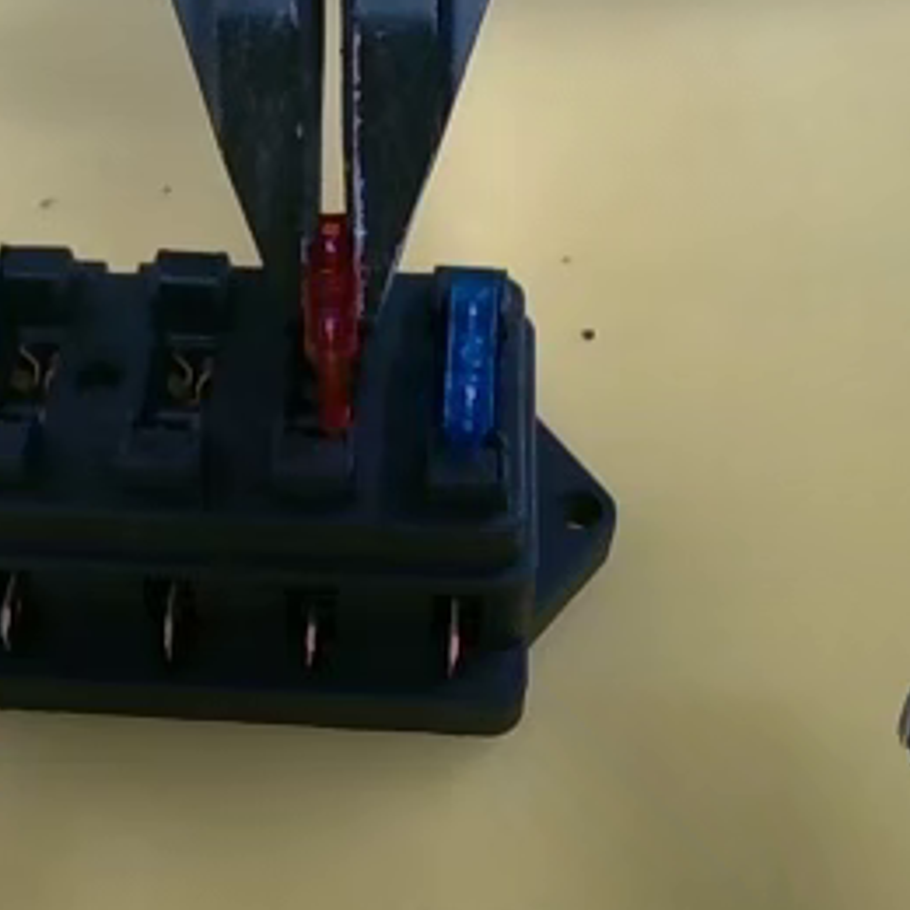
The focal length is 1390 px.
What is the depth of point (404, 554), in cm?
13.1
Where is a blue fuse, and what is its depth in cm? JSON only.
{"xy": [477, 292], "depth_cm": 13.6}
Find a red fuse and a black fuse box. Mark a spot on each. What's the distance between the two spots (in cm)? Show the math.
Red fuse: pixel (330, 264), depth ~ 12.9 cm
Black fuse box: pixel (36, 474), depth ~ 13.4 cm
Difference across the image ~ 3.4 cm
Depth difference = 13.4 - 12.9 = 0.5 cm
Total distance = sqrt(difference across the image**2 + depth difference**2) = sqrt(3.4**2 + 0.5**2) = 3.4 cm
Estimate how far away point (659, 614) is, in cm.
15.3
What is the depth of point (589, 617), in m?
0.153
